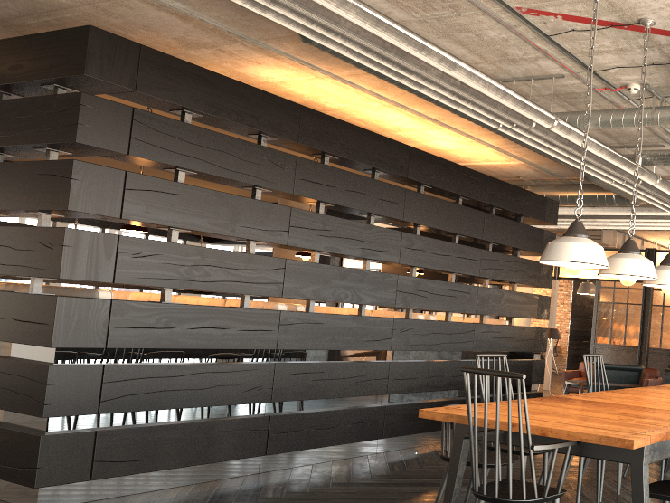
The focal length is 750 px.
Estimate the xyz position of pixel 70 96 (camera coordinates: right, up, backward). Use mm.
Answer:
(-1398, 870, -5183)

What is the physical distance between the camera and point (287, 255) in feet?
31.8

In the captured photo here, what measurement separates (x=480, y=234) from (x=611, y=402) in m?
3.57

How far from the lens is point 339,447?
259 inches

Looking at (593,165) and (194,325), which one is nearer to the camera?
(194,325)

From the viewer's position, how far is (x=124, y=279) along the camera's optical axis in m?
5.28

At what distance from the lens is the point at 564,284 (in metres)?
19.0

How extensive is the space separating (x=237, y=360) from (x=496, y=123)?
8.28 feet

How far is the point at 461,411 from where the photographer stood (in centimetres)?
373

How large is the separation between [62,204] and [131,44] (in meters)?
1.04

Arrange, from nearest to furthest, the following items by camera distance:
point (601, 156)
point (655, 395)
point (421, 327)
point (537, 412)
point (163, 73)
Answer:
1. point (537, 412)
2. point (655, 395)
3. point (163, 73)
4. point (601, 156)
5. point (421, 327)

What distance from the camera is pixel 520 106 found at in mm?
5114

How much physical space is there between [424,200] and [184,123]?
2364 mm

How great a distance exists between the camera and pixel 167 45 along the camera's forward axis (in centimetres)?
653

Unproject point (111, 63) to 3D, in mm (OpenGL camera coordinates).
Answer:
(-1201, 1080, -5217)

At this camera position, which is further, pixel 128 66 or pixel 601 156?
pixel 601 156

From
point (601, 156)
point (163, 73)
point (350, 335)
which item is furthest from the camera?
point (350, 335)

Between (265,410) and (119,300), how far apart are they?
1381 mm

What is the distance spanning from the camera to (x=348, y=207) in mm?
6524

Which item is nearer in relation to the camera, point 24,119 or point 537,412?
point 537,412

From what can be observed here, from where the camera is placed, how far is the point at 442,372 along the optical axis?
7404 mm

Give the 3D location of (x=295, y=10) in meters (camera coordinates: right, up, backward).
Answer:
(-0.17, 1.19, -4.13)

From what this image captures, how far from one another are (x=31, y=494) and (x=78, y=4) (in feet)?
10.2
